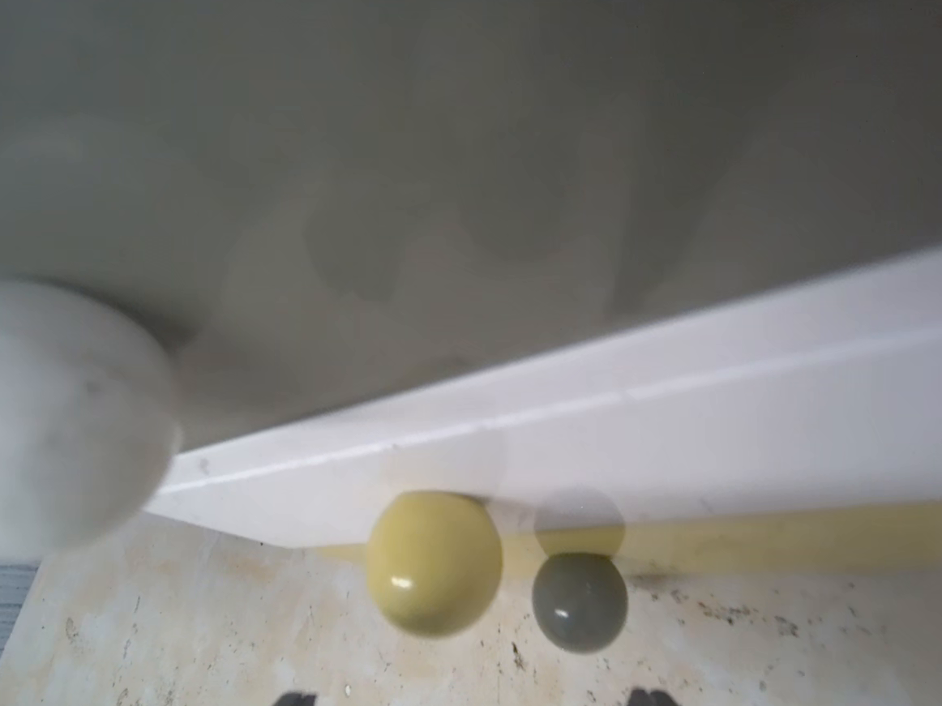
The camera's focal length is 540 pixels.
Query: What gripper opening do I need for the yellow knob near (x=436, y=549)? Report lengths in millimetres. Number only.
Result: 28
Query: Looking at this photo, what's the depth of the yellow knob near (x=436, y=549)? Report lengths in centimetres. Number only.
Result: 10.5
